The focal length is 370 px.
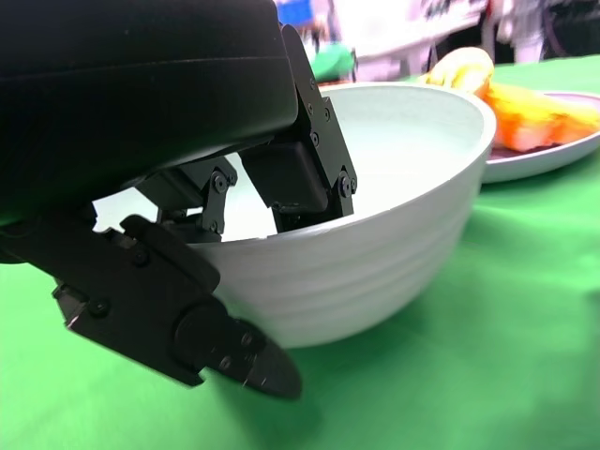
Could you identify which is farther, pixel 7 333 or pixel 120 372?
pixel 7 333

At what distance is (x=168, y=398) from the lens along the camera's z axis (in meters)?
0.19

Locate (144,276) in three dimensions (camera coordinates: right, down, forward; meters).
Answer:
(-0.031, 0.010, 0.071)

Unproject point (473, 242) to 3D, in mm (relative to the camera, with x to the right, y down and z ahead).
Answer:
(105, 10, 231)

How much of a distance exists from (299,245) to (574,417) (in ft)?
0.42

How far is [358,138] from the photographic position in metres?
0.28

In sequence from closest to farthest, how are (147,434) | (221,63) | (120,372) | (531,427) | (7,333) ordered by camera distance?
(221,63) < (531,427) < (147,434) < (120,372) < (7,333)

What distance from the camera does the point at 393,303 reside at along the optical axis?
0.15 metres

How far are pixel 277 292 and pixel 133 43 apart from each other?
9.1 cm

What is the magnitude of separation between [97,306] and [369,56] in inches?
48.07

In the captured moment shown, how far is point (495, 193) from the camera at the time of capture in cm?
28.1

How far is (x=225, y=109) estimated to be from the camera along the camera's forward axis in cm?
6.3

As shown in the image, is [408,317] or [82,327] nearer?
[82,327]

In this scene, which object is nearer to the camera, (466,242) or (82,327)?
(82,327)

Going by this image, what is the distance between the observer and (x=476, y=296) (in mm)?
195

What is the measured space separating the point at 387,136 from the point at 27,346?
302 millimetres

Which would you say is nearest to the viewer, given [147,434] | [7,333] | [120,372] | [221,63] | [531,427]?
[221,63]

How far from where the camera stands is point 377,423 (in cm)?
15.0

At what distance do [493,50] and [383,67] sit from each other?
194.2 cm

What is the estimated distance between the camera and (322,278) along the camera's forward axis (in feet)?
0.41

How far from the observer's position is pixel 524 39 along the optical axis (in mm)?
2243

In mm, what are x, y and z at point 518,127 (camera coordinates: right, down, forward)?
(182, -85, 312)
